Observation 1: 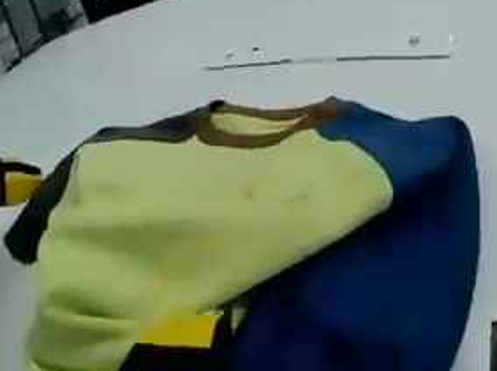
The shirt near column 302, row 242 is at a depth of 16 cm.
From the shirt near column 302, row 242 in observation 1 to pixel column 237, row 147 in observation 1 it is 13 cm.
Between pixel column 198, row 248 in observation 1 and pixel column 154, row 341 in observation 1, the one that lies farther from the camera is pixel column 198, row 248 in observation 1.
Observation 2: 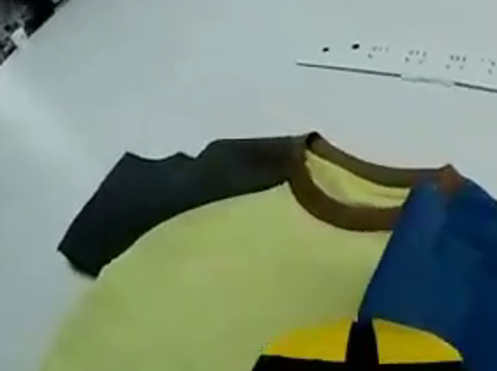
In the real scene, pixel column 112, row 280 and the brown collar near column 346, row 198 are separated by 21 cm, point to point.
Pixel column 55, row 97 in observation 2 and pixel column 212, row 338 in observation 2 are 62 cm apart.
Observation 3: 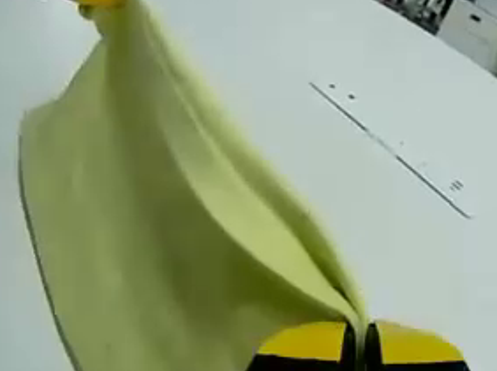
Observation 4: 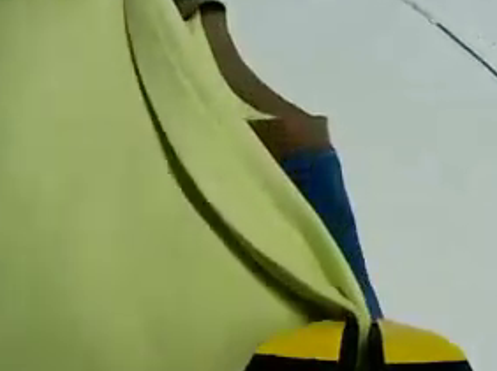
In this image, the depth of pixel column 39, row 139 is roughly 16 cm.
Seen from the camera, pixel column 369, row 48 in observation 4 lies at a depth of 23 cm.
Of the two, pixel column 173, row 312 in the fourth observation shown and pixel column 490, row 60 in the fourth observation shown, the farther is pixel column 490, row 60 in the fourth observation shown.
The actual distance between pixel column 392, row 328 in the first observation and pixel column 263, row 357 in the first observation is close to 5 cm.
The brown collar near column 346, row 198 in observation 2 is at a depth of 26 cm.
